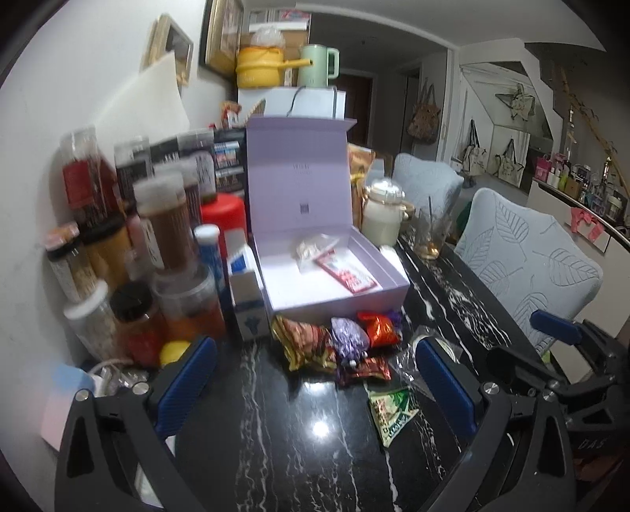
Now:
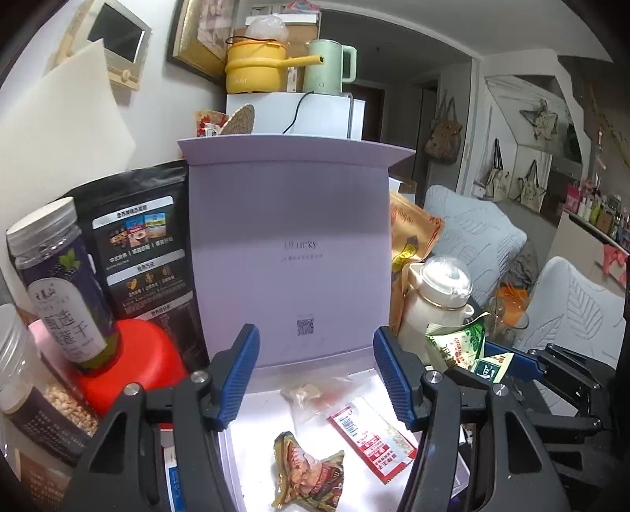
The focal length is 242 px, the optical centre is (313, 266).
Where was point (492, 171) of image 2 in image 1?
[468, 148]
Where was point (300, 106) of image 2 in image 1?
[295, 97]
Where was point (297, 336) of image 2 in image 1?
[300, 213]
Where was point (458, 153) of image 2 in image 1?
[437, 133]
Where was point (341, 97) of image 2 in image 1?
[327, 89]
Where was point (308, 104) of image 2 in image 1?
[302, 95]
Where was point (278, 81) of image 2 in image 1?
[278, 79]
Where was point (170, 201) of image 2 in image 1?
[237, 144]
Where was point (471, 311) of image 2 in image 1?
[404, 208]
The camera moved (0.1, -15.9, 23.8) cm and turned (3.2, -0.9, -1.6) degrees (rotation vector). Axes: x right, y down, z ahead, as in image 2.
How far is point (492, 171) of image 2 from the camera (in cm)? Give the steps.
Same point in image 1: (468, 148)
Lens distortion: too large to triangulate
Depth ≈ 143.8 cm
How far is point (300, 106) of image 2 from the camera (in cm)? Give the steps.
Same point in image 1: (295, 97)
Lens distortion: too large to triangulate
Depth ≈ 72.1 cm
